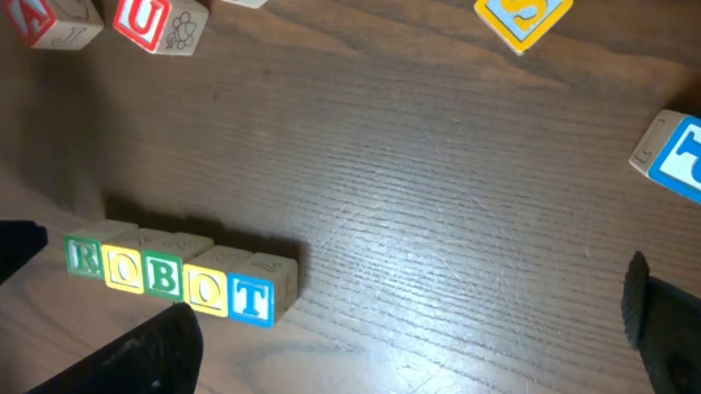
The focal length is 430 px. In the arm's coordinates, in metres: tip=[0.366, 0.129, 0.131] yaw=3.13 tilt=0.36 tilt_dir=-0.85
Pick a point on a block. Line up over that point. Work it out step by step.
Block: pixel (691, 155)
Going straight down, the gripper lands at: (465, 194)
Offset right in the picture ≈ 0.094 m
Offset up in the picture ≈ 0.028 m
Picture right, in the arm's axes = (cos(yaw), sin(yaw)) = (cos(3.13), sin(3.13)) = (-1.000, 0.012)
Picture up, in the arm's axes = (-sin(yaw), cos(yaw)) = (-0.012, -1.000)
Move = offset right × picture right + offset up × picture up = 0.094 × (-1.000, 0.012) + 0.028 × (-0.012, -1.000) = (-0.094, -0.027) m
Target = tip + move = (0.366, 0.129) + (-0.094, -0.027) = (0.272, 0.102) m
Length of the move = √((-0.094)² + (-0.027)²) = 0.098 m
Lined up already (within 0.02 m)? 0.098 ≥ 0.02, so no
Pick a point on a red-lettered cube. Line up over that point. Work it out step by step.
Red-lettered cube: pixel (161, 17)
Going straight down, the gripper lands at: (465, 194)
Offset right in the picture ≈ -0.152 m
Offset up in the picture ≈ 0.091 m
Picture right, in the arm's axes = (cos(yaw), sin(yaw)) = (cos(3.13), sin(3.13)) = (-1.000, 0.012)
Picture up, in the arm's axes = (-sin(yaw), cos(yaw)) = (-0.012, -1.000)
Move = offset right × picture right + offset up × picture up = -0.152 × (-1.000, 0.012) + 0.091 × (-0.012, -1.000) = (0.151, -0.093) m
Target = tip + move = (0.366, 0.129) + (0.151, -0.093) = (0.517, 0.036) m
Length of the move = √(0.151² + (-0.093)²) = 0.177 m
Lined up already (within 0.02 m)? 0.177 ≥ 0.02, so no
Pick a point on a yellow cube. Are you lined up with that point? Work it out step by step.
Yellow cube: pixel (526, 1)
Going straight down, the gripper lands at: (465, 194)
Offset right in the picture ≈ 0.026 m
Offset up in the picture ≈ 0.089 m
Picture right, in the arm's axes = (cos(yaw), sin(yaw)) = (cos(3.13), sin(3.13)) = (-1.000, 0.012)
Picture up, in the arm's axes = (-sin(yaw), cos(yaw)) = (-0.012, -1.000)
Move = offset right × picture right + offset up × picture up = 0.026 × (-1.000, 0.012) + 0.089 × (-0.012, -1.000) = (-0.027, -0.089) m
Target = tip + move = (0.366, 0.129) + (-0.027, -0.089) = (0.339, 0.040) m
Length of the move = √((-0.027)² + (-0.089)²) = 0.093 m
Lined up (within 0.02 m)? 0.093 ≥ 0.02, so no
